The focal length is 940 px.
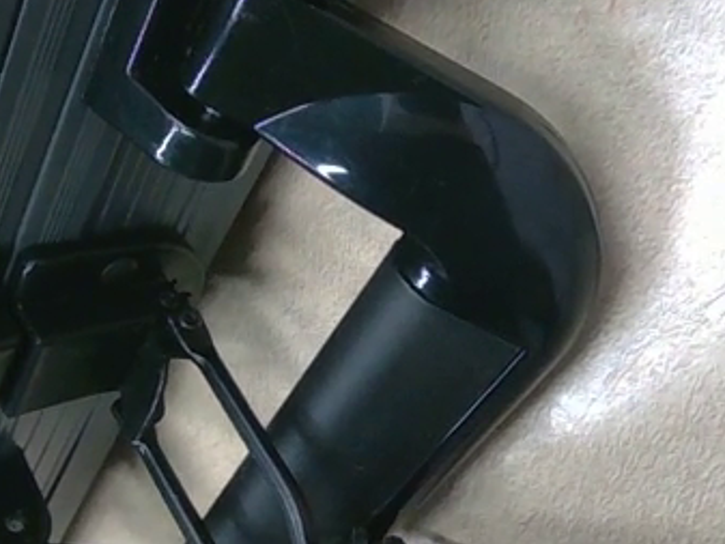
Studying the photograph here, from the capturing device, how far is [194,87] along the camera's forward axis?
0.357 feet

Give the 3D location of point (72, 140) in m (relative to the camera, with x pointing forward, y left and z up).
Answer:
(0.121, 0.037, 0.017)

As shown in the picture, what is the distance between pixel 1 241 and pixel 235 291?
2.35 inches

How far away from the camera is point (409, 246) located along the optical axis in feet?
0.402

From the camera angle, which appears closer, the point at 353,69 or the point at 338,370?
the point at 353,69

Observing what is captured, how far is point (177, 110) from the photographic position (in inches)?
4.35

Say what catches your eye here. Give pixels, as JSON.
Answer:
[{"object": "latch", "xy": [196, 476]}]

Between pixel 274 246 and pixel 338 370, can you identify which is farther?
pixel 274 246

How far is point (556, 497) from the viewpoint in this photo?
0.138m

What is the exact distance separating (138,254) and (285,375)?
4.3 centimetres

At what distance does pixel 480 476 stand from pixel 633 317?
0.127 ft

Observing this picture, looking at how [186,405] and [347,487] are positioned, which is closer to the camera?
[347,487]

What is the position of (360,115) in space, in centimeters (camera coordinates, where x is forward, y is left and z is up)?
(10.8, 0.0, 1.8)

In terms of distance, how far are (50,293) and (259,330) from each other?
5.1 cm

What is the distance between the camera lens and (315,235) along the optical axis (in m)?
0.164

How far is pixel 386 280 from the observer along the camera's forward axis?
0.125 meters

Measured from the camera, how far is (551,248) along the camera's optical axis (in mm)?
114

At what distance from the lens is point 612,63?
0.123m
